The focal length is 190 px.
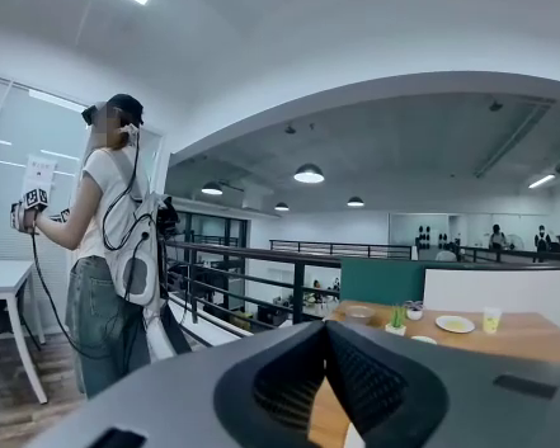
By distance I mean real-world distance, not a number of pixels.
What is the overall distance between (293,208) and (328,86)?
4974 millimetres

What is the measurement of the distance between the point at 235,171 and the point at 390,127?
4280mm

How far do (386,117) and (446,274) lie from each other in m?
3.301

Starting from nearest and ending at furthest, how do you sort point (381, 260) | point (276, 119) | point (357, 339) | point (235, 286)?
point (357, 339)
point (381, 260)
point (276, 119)
point (235, 286)

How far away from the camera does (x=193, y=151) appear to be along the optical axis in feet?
7.836

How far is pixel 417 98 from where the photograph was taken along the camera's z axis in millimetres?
2218

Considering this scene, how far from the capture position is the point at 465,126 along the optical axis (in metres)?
2.301

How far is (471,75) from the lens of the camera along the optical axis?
619mm

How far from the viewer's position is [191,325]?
190.2cm

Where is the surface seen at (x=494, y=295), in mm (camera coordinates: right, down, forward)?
(924, 323, 484)

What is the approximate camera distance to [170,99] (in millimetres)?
2261

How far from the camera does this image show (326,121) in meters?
3.269

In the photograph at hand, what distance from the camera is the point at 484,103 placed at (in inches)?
65.98

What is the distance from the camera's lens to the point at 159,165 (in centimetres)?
234.9

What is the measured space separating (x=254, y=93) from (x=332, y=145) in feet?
9.176

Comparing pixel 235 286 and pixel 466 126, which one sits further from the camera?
pixel 235 286

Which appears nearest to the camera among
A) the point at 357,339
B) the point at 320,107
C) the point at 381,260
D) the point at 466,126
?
the point at 357,339

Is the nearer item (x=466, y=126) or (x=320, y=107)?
(x=320, y=107)

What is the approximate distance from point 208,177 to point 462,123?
5.989 metres

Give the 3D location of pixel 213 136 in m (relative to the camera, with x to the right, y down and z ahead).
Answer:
(-0.740, -0.941, 2.001)

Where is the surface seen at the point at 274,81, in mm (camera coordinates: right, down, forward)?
(-95, -1256, 1500)

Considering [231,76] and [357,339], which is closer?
[357,339]

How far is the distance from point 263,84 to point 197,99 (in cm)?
132.6
